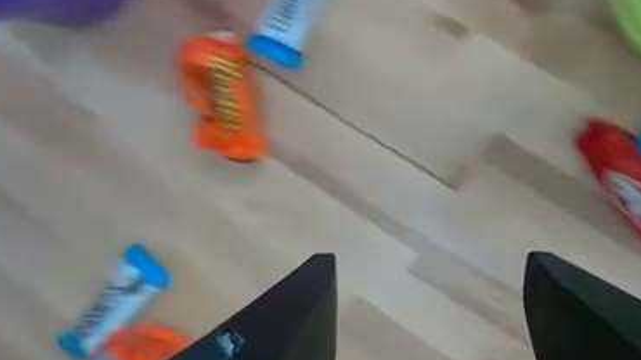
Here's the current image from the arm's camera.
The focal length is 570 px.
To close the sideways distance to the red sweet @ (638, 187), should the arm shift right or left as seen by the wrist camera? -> Right.
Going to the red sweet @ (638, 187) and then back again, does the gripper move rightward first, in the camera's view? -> Yes.
